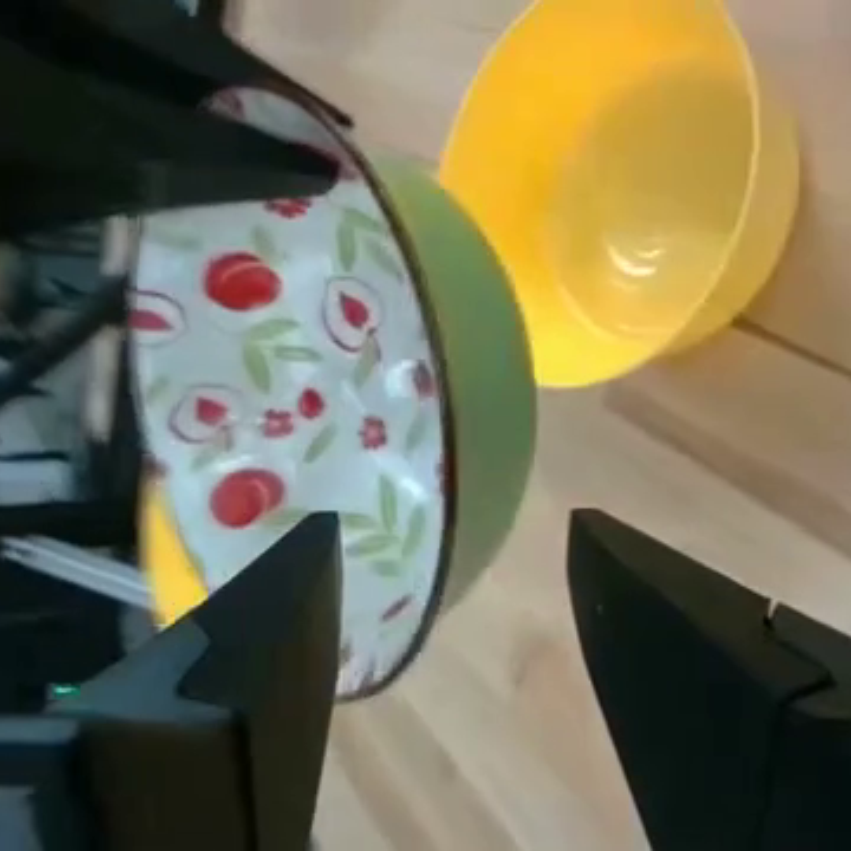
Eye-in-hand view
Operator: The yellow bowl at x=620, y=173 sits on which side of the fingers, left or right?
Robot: right
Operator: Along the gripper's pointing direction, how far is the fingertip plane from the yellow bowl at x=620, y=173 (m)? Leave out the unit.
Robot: 0.181
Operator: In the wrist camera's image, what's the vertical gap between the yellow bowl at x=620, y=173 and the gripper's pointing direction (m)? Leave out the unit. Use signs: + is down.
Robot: -0.044
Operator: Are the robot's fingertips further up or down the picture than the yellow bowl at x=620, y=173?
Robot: down
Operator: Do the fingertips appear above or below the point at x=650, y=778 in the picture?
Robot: above
